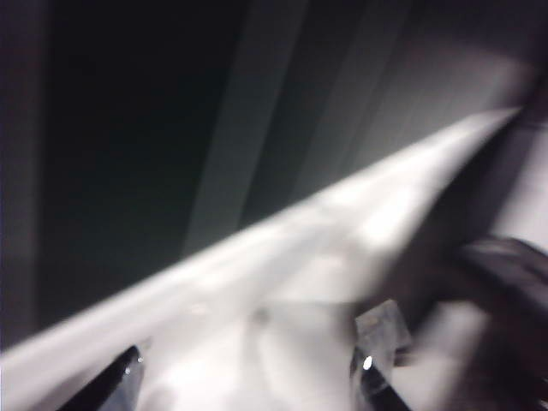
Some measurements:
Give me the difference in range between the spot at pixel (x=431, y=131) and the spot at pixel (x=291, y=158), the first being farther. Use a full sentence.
The camera's distance to the spot at pixel (x=431, y=131) is greater than its distance to the spot at pixel (x=291, y=158) by 21.7 cm.
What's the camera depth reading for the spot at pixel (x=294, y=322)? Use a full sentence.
In camera coordinates, the spot at pixel (x=294, y=322) has a depth of 21.8 cm.
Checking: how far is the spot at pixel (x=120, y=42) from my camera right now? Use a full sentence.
Measured from the camera, the spot at pixel (x=120, y=42) is 8.9 cm away.
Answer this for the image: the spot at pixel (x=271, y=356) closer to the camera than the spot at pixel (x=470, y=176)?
no
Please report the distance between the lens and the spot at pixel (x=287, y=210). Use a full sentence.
The photo places the spot at pixel (x=287, y=210) at a depth of 21.7 cm.
